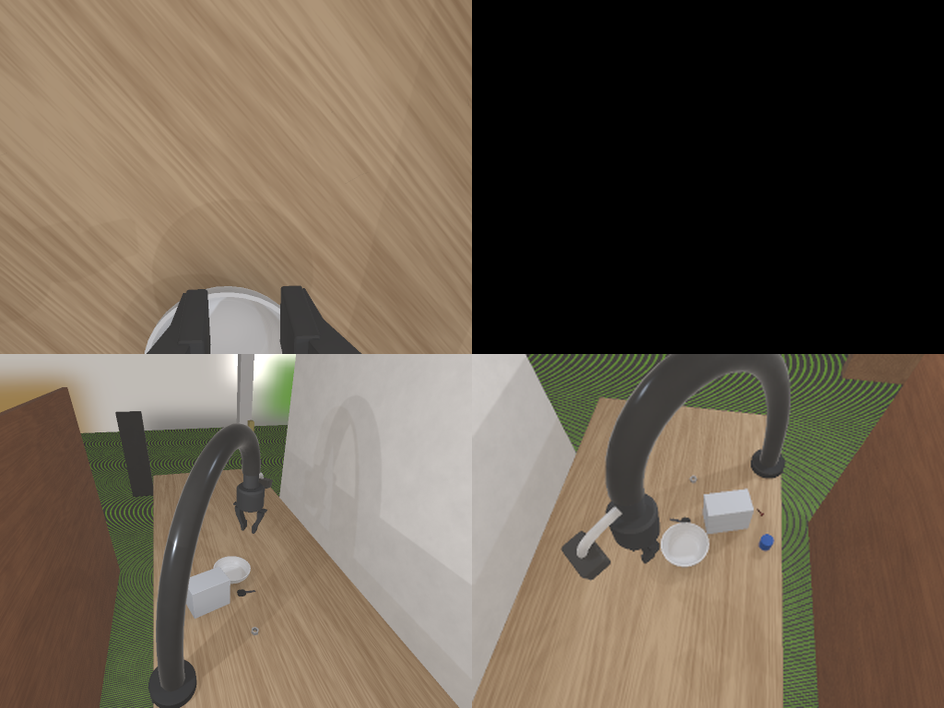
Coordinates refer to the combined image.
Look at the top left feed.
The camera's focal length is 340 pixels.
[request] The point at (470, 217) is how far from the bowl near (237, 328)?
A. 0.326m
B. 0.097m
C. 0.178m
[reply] C
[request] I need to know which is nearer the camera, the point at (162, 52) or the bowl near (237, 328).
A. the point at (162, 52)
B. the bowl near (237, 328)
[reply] A
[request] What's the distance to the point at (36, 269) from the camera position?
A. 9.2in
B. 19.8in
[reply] A
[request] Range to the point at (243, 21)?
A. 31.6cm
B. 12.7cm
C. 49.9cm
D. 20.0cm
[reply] D
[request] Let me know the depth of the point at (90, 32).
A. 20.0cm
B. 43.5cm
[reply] A
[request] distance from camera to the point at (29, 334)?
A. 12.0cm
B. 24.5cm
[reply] B
